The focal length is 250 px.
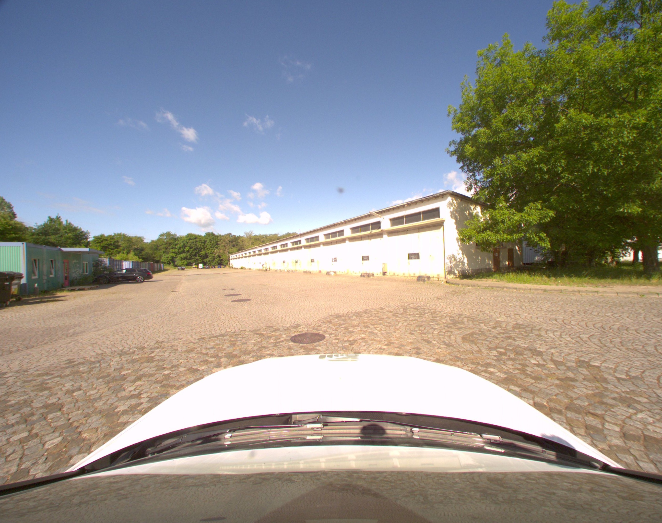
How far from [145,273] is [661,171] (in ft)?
114

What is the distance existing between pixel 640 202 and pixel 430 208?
9.37 m

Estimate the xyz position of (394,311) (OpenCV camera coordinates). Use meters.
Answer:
(1.76, 1.51, 7.38)

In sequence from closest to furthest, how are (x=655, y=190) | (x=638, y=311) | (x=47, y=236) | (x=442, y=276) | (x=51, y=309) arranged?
(x=638, y=311)
(x=655, y=190)
(x=51, y=309)
(x=442, y=276)
(x=47, y=236)

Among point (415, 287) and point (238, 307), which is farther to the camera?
point (415, 287)

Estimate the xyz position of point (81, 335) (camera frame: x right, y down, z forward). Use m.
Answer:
(-6.00, 1.75, 5.84)

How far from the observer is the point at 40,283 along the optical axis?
15.3 m

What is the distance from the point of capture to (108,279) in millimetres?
22818

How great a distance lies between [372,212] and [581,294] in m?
13.7

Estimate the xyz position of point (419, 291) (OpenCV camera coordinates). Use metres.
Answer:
(3.95, 1.46, 11.67)

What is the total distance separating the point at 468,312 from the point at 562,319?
1.94 metres

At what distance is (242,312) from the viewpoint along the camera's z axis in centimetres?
804

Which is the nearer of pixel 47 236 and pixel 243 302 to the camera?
pixel 243 302

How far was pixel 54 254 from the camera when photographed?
56.2ft

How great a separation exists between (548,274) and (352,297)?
39.3 feet

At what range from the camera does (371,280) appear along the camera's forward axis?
1751cm

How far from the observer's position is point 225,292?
13.6 metres

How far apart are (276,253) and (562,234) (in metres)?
43.5

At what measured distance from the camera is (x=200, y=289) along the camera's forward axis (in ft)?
52.0

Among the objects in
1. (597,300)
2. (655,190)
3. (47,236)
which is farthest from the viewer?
(47,236)

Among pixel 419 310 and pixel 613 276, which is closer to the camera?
pixel 419 310

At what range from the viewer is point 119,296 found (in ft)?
45.2

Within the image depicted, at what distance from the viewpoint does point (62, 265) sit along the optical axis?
1837cm
